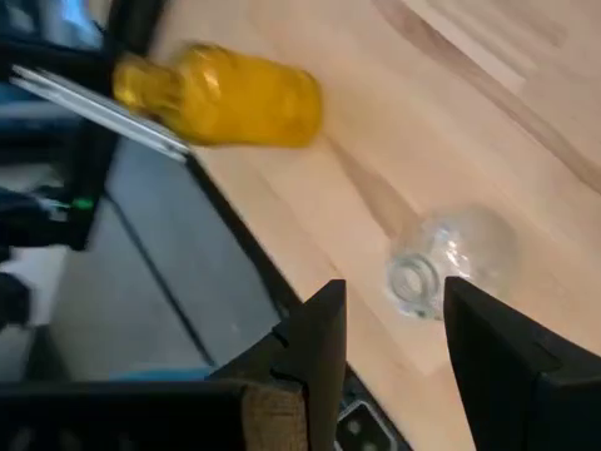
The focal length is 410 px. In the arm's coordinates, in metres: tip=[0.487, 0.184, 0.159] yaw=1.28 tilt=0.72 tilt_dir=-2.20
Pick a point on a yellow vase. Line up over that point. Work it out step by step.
Yellow vase: at (228, 98)
Where the gripper would land: (552, 229)
Gap right in the picture: about -0.167 m
Gap up in the picture: about 0.077 m
Picture right, in the arm's axes = (cos(yaw), sin(yaw)) = (cos(1.28), sin(1.28)) = (0.287, 0.958)
Picture up, in the arm's axes = (-sin(yaw), cos(yaw)) = (-0.958, 0.287)
Move = gap right * picture right + gap up * picture up = -0.167 * (0.287, 0.958) + 0.077 * (-0.958, 0.287) = (-0.122, -0.138) m
Target = tip + move = (0.487, 0.184) + (-0.122, -0.138) = (0.365, 0.046) m
Distance to move = sqrt((-0.122)^2 + (-0.138)^2) = 0.184 m
Lined up already (within 0.02 m)? 0.184 >= 0.02, so no
